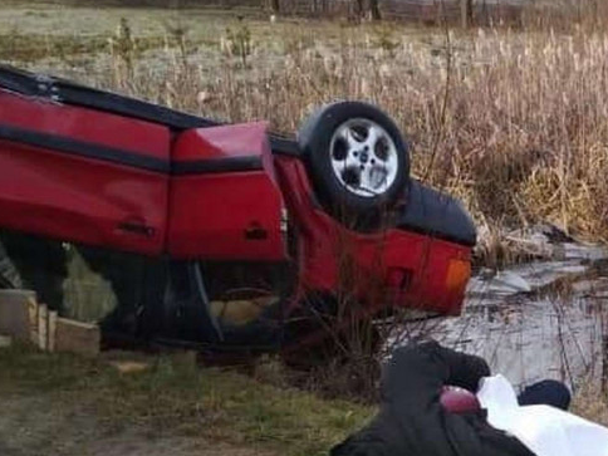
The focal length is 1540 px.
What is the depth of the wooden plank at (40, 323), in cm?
695.9
